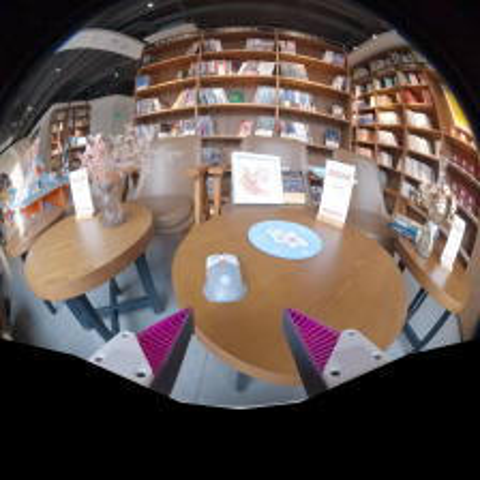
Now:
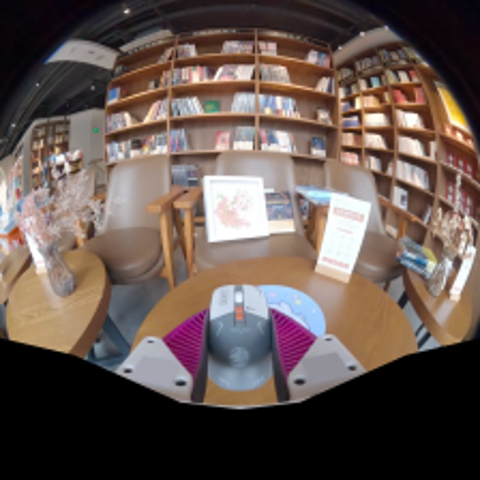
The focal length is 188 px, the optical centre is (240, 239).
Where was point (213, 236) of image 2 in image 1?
[237, 199]
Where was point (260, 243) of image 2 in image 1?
[275, 208]
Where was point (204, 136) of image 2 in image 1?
[228, 123]
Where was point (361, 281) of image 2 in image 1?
[352, 229]
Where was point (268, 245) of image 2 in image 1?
[282, 209]
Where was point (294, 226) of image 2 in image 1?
[305, 198]
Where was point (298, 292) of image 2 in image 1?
[302, 227]
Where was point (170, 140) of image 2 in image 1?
[197, 125]
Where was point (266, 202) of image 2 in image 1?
[282, 177]
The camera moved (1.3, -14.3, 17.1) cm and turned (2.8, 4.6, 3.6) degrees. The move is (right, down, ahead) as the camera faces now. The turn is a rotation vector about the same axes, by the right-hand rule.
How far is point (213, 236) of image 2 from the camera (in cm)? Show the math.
Match in image 1: (237, 199)
Lens distortion: small
With the camera's turn undone = (237, 199) rotated by (-2.8, -4.6, -3.6) degrees = (220, 209)
Disparity in y = 209 − 236 = -27 px
Pixels from centre = 209 − 239 = -30 px
Depth = (focal length × move down − pixels from centre × move ahead) ÷ disparity = (188 × (-14.3) − (-30) × 17.1) ÷ (-27) = (-2688.4 − (-513)) ÷ (-27) = -2175.4 ÷ (-27) = 80.6 cm
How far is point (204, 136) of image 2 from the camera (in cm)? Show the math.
Match in image 1: (228, 123)
Lens distortion: too large to triangulate
Depth ≈ 180.2 cm
